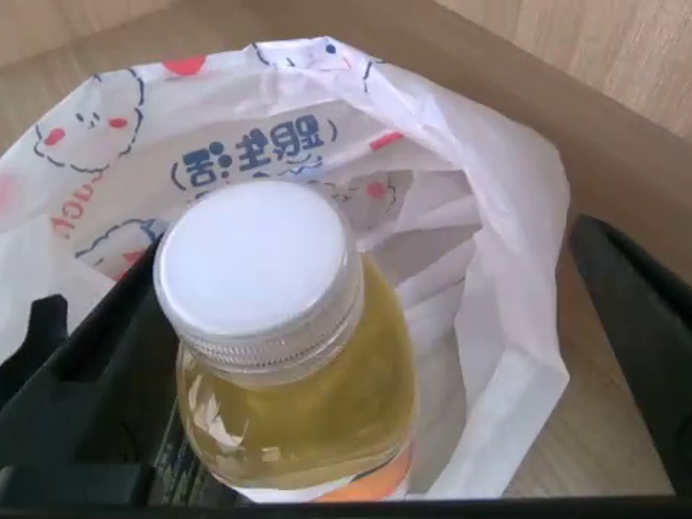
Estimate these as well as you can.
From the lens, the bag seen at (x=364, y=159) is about 300mm away.
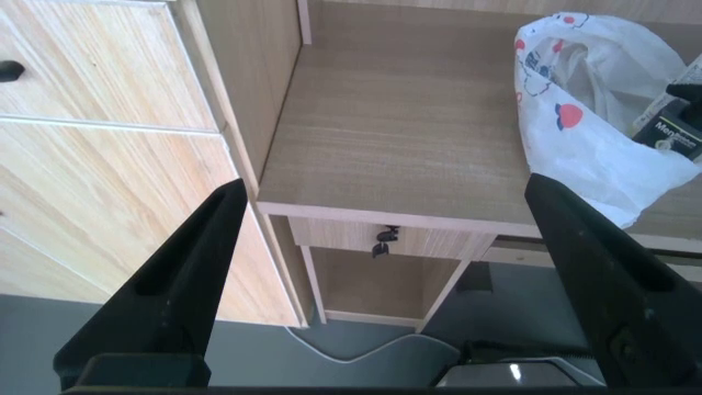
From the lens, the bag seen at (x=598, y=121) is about 381mm away.
